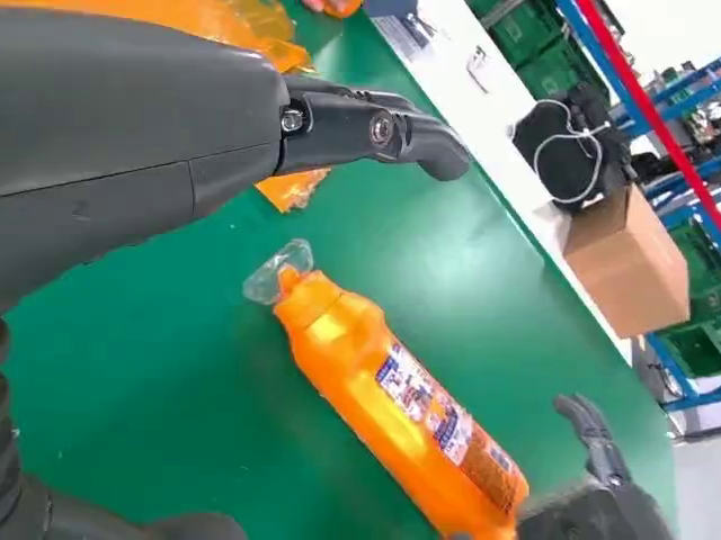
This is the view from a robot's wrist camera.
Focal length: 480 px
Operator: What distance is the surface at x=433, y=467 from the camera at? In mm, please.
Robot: That's 354 mm.
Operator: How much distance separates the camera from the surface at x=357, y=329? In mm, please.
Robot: 371 mm from the camera.
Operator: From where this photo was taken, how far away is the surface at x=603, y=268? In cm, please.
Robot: Looks like 89.4 cm.
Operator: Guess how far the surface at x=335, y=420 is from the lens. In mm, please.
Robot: Roughly 407 mm from the viewpoint.
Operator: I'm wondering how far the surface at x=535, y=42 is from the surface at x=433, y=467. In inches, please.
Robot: It's about 94.4 in.
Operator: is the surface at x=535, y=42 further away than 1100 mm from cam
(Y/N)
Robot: Y
